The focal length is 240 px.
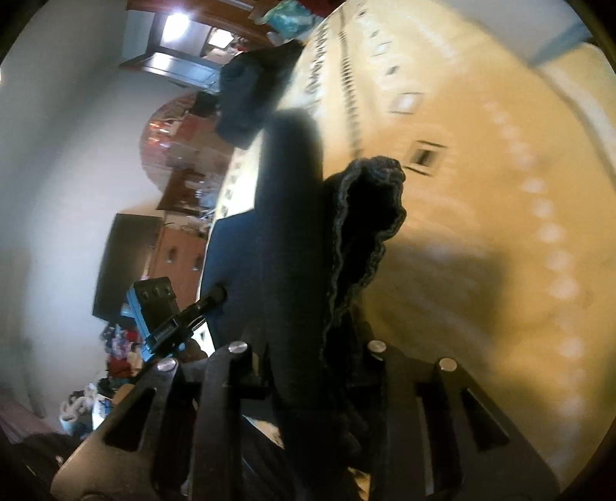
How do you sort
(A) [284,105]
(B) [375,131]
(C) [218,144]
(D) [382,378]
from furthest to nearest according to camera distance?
(C) [218,144] → (A) [284,105] → (B) [375,131] → (D) [382,378]

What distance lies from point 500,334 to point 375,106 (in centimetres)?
32.9

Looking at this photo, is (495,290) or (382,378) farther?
(495,290)

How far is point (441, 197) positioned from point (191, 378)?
212mm

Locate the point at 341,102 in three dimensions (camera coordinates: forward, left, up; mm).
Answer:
(387, -59, 293)

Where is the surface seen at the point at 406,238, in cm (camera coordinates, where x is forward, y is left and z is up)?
(20.1, -8.5, 1.6)

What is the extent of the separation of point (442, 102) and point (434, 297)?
0.21m

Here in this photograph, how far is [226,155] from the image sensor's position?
6.389ft

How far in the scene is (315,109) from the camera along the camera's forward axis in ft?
1.57

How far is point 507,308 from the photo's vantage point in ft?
0.38

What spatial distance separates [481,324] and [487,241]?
0.06 meters

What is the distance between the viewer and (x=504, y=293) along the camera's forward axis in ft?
0.39

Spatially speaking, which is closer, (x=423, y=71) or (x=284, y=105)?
(x=423, y=71)

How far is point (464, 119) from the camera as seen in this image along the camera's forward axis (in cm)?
17.0

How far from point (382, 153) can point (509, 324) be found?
0.23 meters

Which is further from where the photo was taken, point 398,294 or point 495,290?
point 398,294

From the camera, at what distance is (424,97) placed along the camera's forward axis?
8.63 inches

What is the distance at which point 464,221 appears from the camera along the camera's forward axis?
6.22 inches

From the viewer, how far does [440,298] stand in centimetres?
16.0

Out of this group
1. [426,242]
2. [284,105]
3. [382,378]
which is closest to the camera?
[382,378]

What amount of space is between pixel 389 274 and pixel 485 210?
101 mm

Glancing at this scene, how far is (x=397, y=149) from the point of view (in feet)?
0.78

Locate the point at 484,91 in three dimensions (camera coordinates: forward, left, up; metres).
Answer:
(0.149, -0.177, 0.168)
